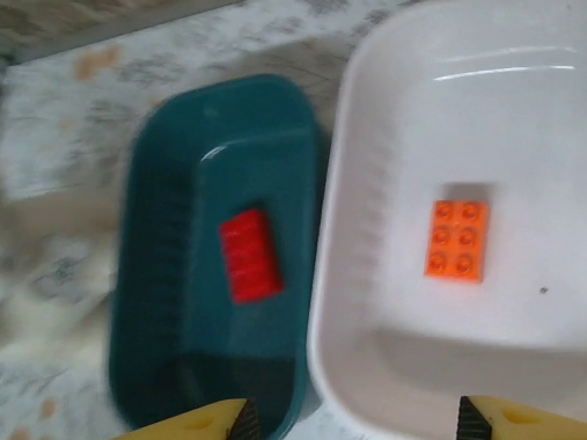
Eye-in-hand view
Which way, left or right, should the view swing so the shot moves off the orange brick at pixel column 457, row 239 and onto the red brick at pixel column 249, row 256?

Left.

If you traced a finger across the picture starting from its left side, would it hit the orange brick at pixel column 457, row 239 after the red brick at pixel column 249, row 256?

Yes.

